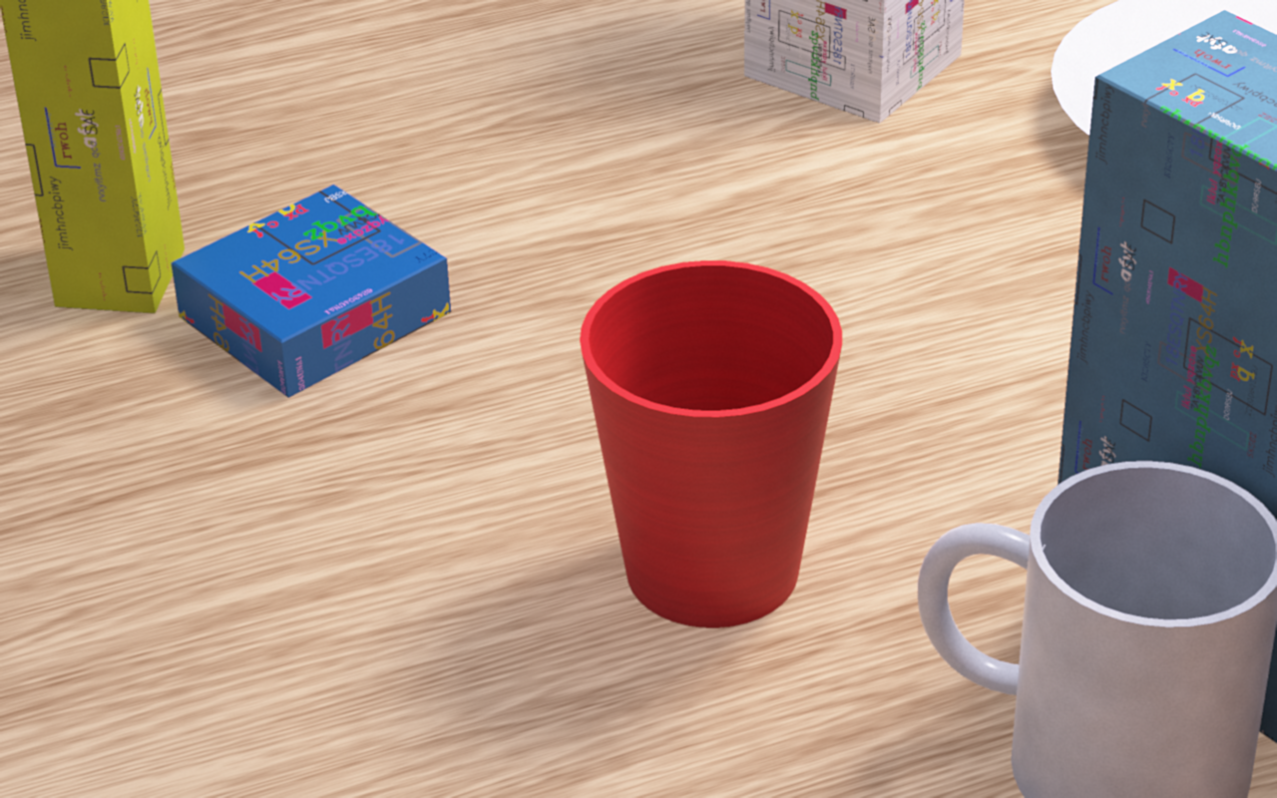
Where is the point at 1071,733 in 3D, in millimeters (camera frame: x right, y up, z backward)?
(133, -103, -866)

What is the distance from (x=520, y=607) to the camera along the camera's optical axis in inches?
38.61

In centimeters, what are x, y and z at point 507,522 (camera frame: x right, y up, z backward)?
(-4.7, -4.4, -101.7)

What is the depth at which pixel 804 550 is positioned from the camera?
3.287 feet

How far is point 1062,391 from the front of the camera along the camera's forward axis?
1.071m

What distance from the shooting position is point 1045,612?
0.852 meters

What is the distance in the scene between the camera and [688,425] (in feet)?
2.955

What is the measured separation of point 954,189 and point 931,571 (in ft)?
1.060

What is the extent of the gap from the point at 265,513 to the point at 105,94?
6.82 inches

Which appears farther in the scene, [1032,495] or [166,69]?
[166,69]

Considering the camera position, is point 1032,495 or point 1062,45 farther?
point 1062,45

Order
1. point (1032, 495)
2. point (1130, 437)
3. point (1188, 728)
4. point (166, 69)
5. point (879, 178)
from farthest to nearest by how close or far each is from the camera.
point (166, 69) > point (879, 178) > point (1032, 495) > point (1130, 437) > point (1188, 728)

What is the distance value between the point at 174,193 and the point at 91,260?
0.048 m

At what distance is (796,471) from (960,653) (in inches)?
3.17

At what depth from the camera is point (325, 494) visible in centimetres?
103.2

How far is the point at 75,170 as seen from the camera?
1.084 meters

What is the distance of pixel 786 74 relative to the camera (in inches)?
48.83
